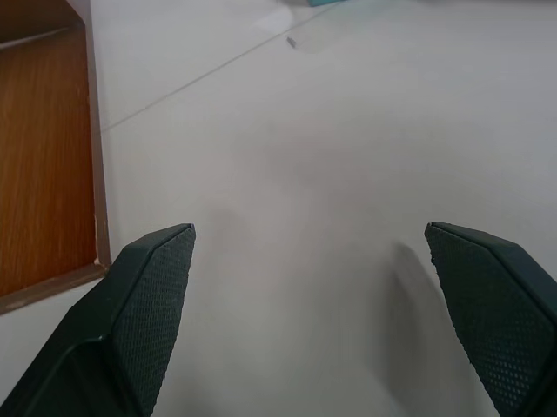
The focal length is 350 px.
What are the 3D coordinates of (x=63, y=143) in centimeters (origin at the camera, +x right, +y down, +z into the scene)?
(-9.6, -2.9, 15.2)

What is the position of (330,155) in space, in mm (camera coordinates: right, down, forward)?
(21, -22, 138)

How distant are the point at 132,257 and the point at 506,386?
7.8cm

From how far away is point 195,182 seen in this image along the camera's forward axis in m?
0.137

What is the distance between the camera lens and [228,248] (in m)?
0.117

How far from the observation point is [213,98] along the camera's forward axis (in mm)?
170

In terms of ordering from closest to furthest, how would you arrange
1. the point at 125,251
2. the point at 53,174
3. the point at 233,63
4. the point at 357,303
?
the point at 125,251 → the point at 357,303 → the point at 53,174 → the point at 233,63

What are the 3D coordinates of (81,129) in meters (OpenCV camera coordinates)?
(-0.091, -0.037, 0.157)

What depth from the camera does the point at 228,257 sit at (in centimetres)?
11.4

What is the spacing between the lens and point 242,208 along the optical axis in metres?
0.127

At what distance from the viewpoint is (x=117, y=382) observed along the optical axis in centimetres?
5.9

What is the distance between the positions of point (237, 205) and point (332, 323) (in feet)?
0.180

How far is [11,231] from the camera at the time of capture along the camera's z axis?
0.414 feet

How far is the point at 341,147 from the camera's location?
0.140 m

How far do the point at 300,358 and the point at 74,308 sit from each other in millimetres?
59

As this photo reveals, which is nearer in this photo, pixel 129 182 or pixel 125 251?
pixel 125 251

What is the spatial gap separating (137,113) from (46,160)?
0.046m

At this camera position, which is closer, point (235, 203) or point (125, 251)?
point (125, 251)

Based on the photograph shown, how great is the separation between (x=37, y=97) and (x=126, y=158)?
0.071 metres

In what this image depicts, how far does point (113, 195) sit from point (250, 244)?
0.063 metres

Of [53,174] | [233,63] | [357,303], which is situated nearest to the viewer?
[357,303]

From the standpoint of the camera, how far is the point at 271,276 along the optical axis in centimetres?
10.9

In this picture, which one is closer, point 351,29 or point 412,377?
point 412,377
